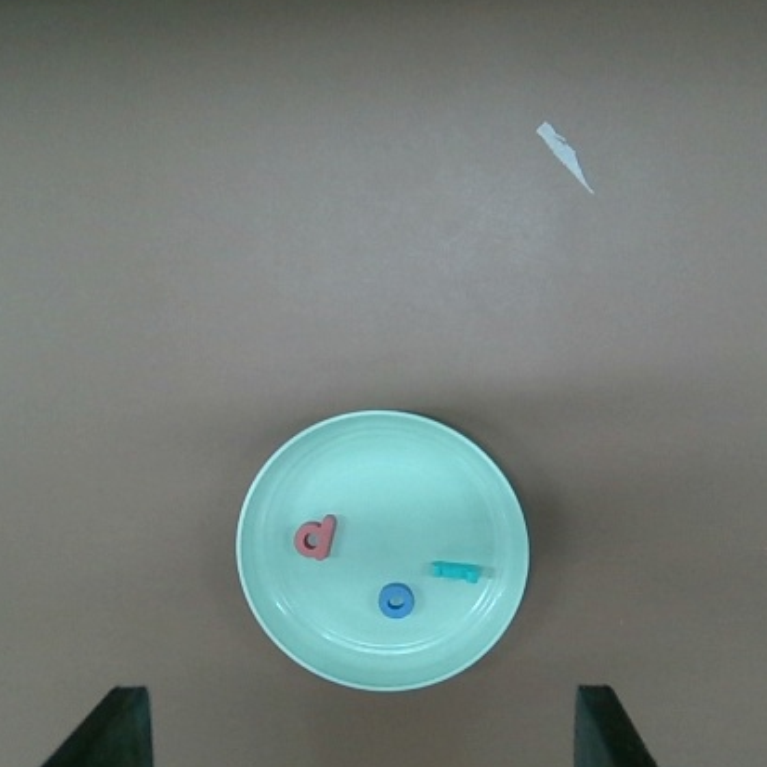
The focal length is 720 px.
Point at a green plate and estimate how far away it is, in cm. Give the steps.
Pixel: (415, 496)
Opposite edges: (252, 485), (513, 616)
Size in the image = sqrt((513 - 252)**2 + (616 - 485)**2) = 292 px
Real size ~ 19.7 cm
Distance from the camera = focal length * real size / size in the image = 720 * 19.7 / 292 = 48.6 cm
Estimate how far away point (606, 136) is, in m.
0.457
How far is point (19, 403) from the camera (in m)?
0.509
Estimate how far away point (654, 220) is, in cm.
46.4
